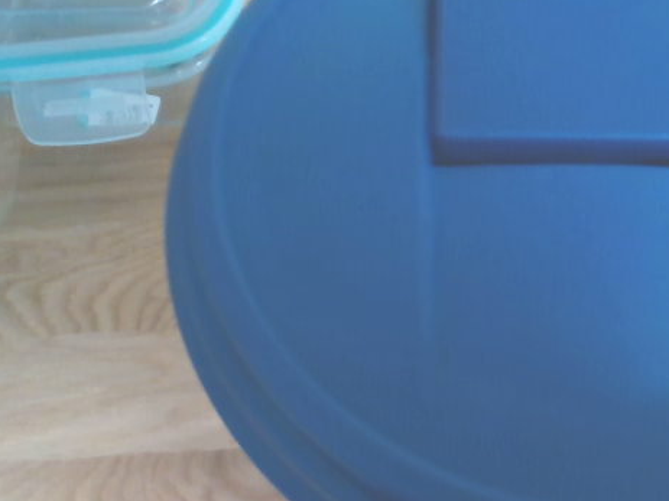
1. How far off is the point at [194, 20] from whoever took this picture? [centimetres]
32.9 cm.
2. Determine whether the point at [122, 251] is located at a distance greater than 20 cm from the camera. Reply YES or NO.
YES.
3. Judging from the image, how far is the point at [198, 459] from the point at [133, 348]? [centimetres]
5.2 cm.
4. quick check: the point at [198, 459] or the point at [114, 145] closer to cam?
The point at [198, 459].
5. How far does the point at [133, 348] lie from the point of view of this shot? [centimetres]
34.4 cm.
